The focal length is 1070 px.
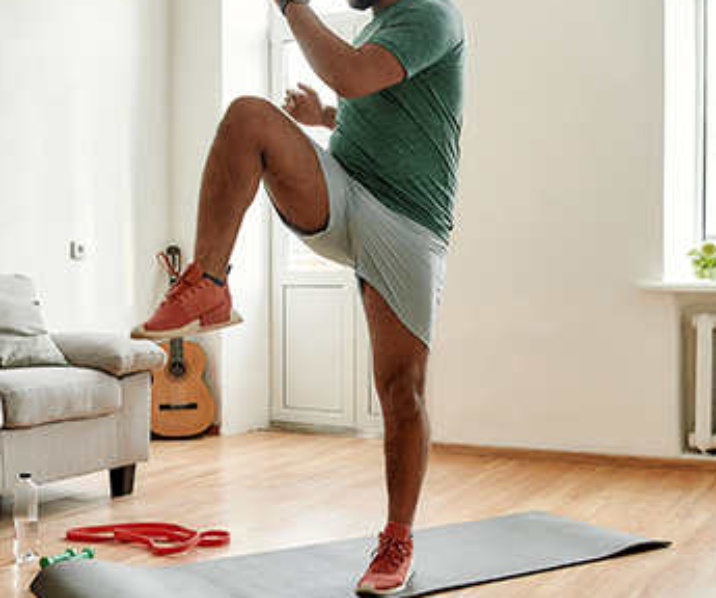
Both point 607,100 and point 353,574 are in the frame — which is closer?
point 353,574

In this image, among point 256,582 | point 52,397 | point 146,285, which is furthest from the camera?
point 146,285

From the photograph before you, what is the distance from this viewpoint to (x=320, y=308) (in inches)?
216

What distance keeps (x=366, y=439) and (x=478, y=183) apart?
4.54ft

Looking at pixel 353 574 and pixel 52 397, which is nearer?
pixel 353 574

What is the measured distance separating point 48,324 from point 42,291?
0.15 m

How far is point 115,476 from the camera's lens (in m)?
3.76

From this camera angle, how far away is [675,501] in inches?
141

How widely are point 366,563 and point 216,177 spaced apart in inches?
44.6

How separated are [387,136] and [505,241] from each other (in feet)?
7.54

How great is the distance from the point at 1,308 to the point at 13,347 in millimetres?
186

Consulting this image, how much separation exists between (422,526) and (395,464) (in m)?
0.79

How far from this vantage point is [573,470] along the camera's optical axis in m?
4.24

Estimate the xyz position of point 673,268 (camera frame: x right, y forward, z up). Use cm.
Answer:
(134, 446, 13)

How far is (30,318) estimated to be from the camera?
3.83m

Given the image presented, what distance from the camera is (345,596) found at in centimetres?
239

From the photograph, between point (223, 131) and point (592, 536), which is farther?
point (592, 536)

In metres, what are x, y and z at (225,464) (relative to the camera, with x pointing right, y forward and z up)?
(-0.55, 4.43, -0.68)

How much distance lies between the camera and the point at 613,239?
4.38 m

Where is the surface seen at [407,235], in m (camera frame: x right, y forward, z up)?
(0.11, 2.37, 0.14)

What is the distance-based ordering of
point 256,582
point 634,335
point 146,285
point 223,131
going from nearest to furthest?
point 223,131 < point 256,582 < point 634,335 < point 146,285

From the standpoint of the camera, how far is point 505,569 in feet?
8.60

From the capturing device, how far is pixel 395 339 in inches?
95.7
